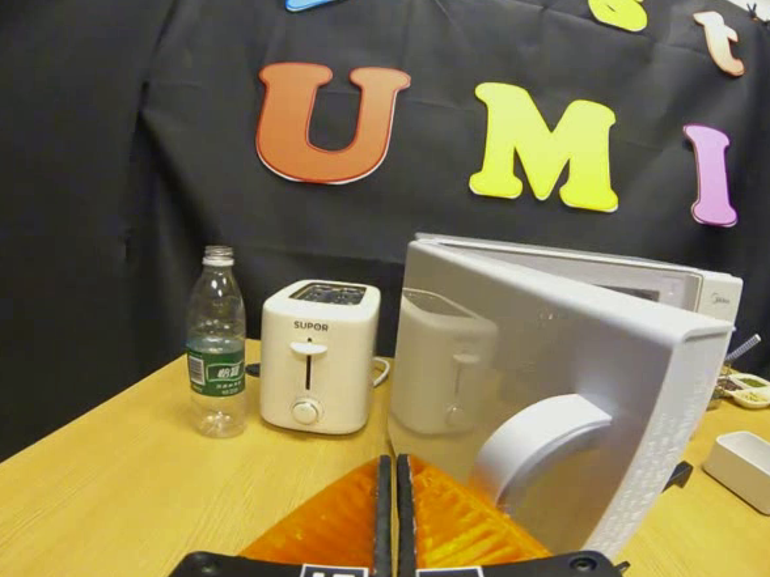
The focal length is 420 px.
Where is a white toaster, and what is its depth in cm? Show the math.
Position in the image: (321, 310)
Opposite edges: (262, 351), (372, 361)
Apparent size = sqrt((372 - 262)^2 + (361 - 351)^2) = 110 px
True size ≈ 10.9 cm
Depth = focal length * true size / apparent size = 420 * 10.9 / 110 = 41.6 cm
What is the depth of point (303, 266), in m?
0.766
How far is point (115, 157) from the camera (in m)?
0.607
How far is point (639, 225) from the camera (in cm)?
81.8
